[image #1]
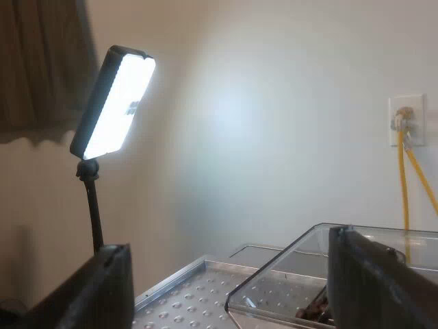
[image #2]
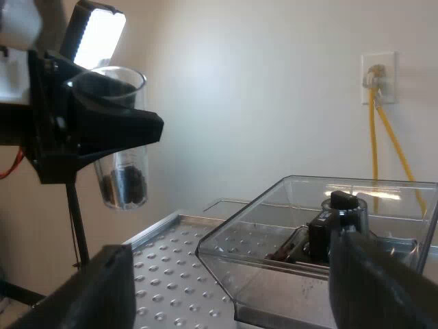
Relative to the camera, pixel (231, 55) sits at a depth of 1.23 m.
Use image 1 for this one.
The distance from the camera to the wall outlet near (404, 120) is 0.99 m.
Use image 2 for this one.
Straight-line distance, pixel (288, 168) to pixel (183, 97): 0.42 m.
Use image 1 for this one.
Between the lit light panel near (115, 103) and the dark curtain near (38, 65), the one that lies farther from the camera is the dark curtain.
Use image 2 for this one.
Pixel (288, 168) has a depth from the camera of 1.20 m.
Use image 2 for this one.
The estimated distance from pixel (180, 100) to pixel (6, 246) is 1.43 m.
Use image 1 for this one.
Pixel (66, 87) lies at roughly 1.70 m from the camera.
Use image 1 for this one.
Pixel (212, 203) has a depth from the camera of 1.38 m.
